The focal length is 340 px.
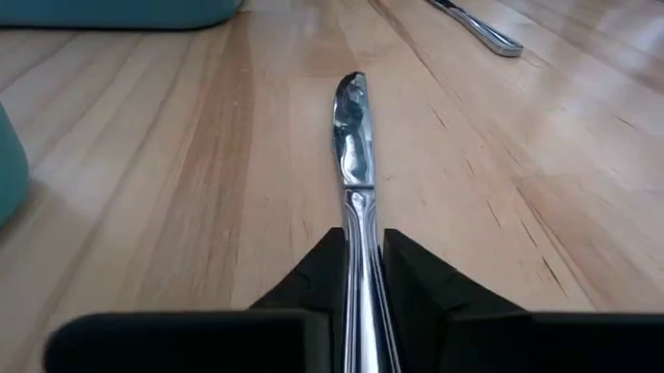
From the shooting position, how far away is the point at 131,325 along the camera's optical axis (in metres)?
0.04

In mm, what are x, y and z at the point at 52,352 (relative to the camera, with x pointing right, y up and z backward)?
(-30, -18, -36)

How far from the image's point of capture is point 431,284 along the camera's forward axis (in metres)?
0.07

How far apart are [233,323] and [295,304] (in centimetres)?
2.8

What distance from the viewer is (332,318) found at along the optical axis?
6.2 centimetres

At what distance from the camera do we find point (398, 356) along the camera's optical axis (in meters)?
0.09

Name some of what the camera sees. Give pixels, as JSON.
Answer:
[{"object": "blade", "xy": [351, 114]}]

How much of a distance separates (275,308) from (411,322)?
0.03 metres

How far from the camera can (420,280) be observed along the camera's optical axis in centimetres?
7.1

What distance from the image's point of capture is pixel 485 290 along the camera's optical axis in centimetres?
6.6

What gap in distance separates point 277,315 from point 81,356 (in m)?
0.02

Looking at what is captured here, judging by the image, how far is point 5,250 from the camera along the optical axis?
0.12 m

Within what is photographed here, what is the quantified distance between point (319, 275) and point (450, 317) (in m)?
0.03

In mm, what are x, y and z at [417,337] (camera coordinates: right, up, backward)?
(18, -32, -72)

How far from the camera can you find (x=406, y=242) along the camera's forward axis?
0.09m
